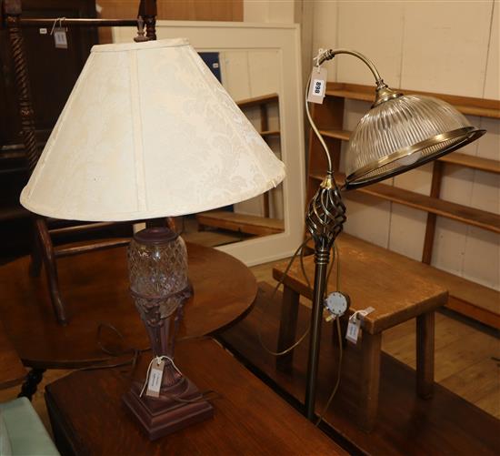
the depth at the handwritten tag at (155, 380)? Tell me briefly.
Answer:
164 centimetres or so.
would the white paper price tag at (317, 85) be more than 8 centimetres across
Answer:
No.
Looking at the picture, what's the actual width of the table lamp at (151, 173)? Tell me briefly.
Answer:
It measures about 44 centimetres.
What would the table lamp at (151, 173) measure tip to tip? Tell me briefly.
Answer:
It's 65 centimetres long.
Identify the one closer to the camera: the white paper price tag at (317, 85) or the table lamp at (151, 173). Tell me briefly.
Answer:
The table lamp, I think.
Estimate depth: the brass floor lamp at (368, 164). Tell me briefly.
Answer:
Estimated at 162 centimetres.
